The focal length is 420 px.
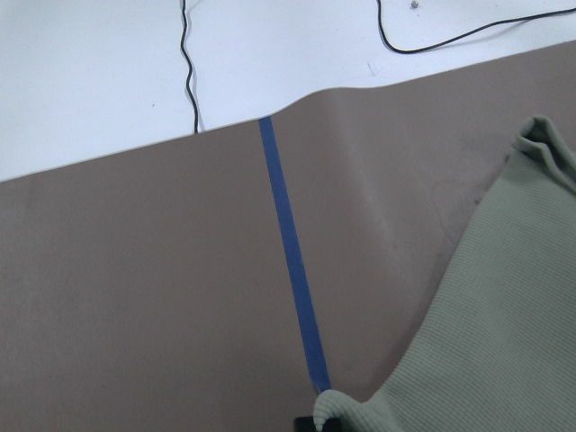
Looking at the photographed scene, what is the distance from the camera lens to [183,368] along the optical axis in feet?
0.780

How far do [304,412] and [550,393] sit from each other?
121 mm

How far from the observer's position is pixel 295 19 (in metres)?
0.562

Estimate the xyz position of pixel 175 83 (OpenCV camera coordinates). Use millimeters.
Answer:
(-142, -171, 529)

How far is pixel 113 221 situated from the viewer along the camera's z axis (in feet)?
0.981

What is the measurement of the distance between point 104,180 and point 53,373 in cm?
14.2

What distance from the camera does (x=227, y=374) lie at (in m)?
0.232

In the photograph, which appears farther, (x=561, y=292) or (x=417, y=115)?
(x=417, y=115)

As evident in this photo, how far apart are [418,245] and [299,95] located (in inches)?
11.29

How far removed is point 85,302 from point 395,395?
0.646ft

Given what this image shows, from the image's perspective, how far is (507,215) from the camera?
256 millimetres

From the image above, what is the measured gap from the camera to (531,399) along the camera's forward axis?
20.3cm

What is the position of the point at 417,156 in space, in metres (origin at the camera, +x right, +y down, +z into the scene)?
(0.089, -0.043, 0.289)

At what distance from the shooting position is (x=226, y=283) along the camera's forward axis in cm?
26.1

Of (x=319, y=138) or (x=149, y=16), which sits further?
(x=149, y=16)

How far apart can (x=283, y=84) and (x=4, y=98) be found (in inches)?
15.14

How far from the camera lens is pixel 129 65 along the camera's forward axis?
0.562 metres

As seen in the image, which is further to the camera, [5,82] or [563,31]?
[5,82]

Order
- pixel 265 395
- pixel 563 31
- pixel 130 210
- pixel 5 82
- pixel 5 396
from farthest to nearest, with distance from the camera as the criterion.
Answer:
pixel 5 82, pixel 563 31, pixel 130 210, pixel 5 396, pixel 265 395

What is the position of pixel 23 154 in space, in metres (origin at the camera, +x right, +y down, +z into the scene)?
(-0.319, -0.077, 0.503)

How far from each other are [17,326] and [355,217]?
22.8cm

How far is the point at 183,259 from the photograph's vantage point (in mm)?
275

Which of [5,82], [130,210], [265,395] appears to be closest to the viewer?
[265,395]
